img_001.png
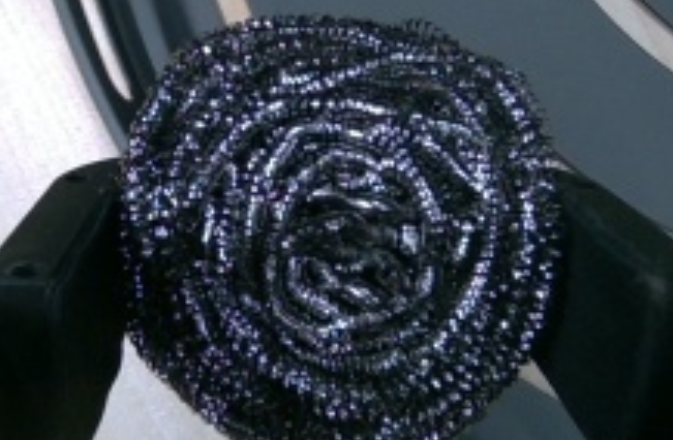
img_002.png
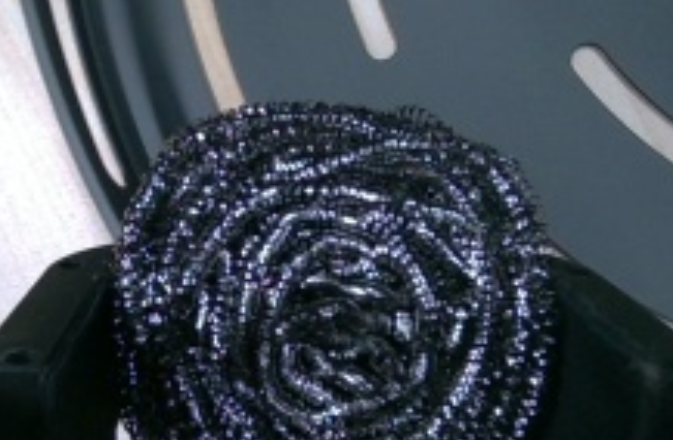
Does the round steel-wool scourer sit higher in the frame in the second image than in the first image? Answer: no
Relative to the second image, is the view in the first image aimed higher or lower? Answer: lower
